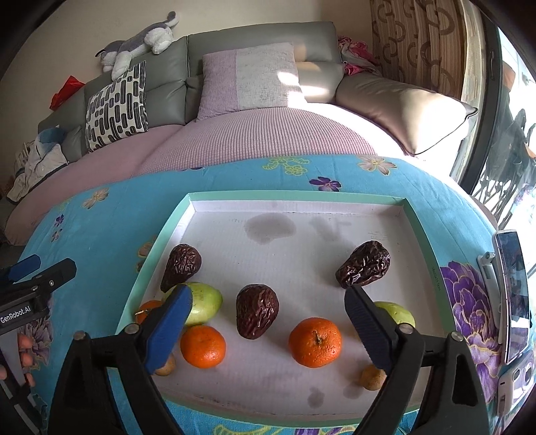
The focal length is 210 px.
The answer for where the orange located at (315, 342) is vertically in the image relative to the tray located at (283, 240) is down.
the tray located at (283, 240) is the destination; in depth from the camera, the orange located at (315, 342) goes farther
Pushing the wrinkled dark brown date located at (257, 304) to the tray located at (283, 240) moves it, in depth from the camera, farther
